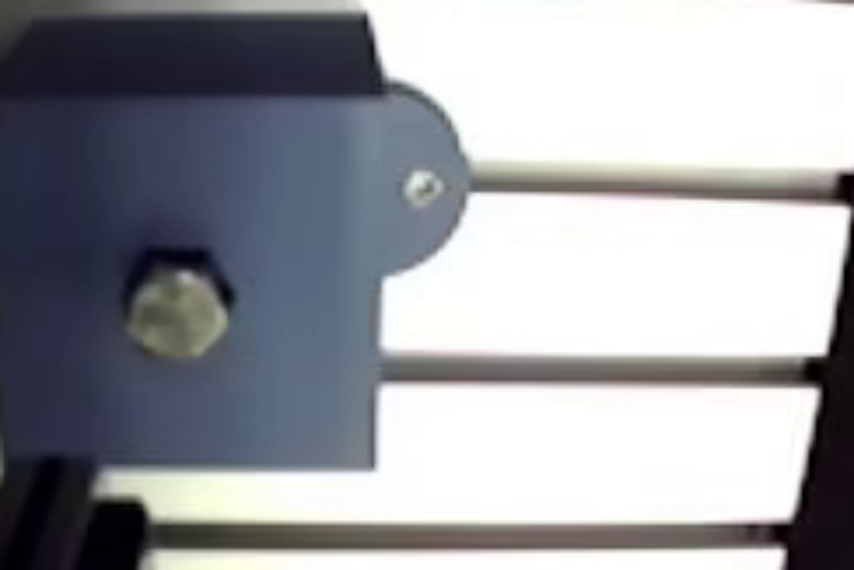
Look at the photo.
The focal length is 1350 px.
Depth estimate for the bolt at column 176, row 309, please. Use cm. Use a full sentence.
From the viewpoint of this photo, the bolt at column 176, row 309 is 23.5 centimeters away.
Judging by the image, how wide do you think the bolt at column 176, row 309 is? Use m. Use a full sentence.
The bolt at column 176, row 309 is roughly 0.018 meters across.
